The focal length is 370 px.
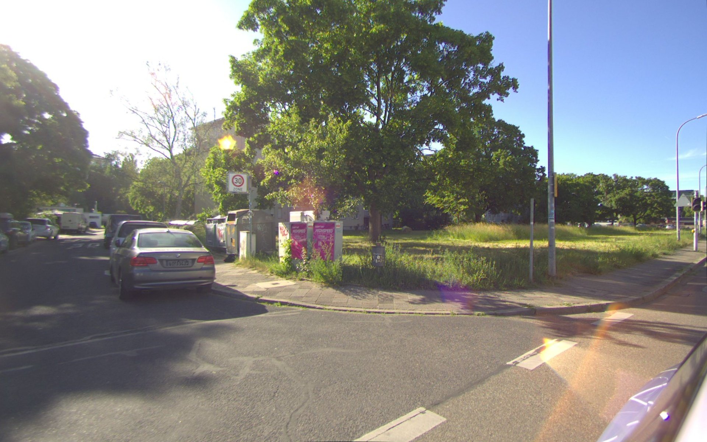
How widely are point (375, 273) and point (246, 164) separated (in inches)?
573

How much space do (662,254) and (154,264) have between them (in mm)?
20455

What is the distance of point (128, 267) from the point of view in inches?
270

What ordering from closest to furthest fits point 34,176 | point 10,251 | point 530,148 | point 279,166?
point 279,166 → point 10,251 → point 34,176 → point 530,148

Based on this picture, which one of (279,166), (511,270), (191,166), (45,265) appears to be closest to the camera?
(511,270)

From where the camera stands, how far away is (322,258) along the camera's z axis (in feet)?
30.0

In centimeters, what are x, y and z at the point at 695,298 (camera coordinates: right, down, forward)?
(739, 167, 779)

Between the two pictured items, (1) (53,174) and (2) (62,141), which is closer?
(1) (53,174)

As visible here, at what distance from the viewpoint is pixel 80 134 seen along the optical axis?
34.4 m

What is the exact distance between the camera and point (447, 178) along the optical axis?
17005mm

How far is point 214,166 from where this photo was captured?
19941 millimetres

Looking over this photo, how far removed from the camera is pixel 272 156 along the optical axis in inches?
345

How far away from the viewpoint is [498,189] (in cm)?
4522

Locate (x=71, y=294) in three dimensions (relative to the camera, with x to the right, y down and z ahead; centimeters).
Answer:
(-572, 155, 753)

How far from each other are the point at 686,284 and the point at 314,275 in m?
9.97

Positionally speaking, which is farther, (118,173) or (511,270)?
(118,173)

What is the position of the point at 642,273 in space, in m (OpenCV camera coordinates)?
(8.72, 1.62, 10.86)

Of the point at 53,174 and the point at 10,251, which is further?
the point at 53,174

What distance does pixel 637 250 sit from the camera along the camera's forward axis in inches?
576

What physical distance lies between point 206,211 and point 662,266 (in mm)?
38511

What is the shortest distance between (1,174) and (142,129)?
1039 cm

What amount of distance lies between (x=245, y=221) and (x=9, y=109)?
13.7 m

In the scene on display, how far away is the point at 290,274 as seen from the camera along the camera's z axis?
9.49 meters
